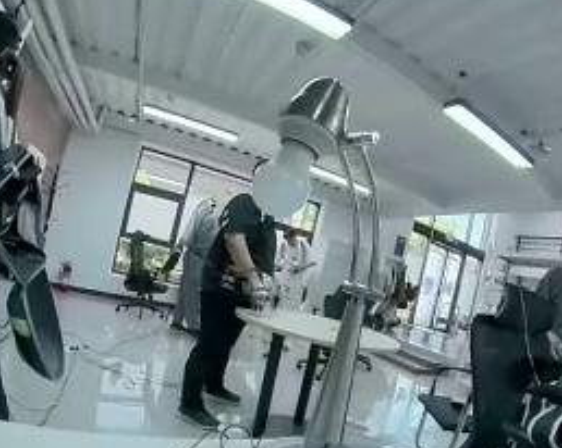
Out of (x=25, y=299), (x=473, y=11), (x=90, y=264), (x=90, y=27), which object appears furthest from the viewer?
(x=90, y=264)

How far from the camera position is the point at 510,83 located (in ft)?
7.80

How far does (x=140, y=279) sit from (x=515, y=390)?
4666mm

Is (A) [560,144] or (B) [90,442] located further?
(A) [560,144]

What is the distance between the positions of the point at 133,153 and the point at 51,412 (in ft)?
14.18

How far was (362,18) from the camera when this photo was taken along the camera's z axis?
7.715 ft

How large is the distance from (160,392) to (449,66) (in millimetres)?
3447

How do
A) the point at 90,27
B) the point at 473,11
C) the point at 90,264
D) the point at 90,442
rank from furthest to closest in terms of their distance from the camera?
the point at 90,264 > the point at 90,27 > the point at 473,11 > the point at 90,442

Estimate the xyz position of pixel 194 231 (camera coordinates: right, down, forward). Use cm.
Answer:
(-57.9, 4.3, 221.8)

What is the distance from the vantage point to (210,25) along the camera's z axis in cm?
288.9

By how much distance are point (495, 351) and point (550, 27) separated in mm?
2235

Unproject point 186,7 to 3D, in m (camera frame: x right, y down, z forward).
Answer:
(-0.846, -1.893, 2.693)

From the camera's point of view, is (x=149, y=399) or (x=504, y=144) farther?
(x=504, y=144)

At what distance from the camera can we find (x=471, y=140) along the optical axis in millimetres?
3409

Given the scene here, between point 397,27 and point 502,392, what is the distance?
256.0 centimetres

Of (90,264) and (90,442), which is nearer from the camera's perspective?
(90,442)

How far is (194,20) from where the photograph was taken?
285.1 centimetres

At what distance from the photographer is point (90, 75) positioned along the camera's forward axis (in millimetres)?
4021

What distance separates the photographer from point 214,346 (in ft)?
6.30

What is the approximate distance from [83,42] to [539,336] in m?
4.78

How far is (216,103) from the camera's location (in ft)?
13.46

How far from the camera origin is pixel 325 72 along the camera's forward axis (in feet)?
10.47

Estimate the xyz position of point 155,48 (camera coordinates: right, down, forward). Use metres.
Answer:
(-1.359, -1.905, 3.407)
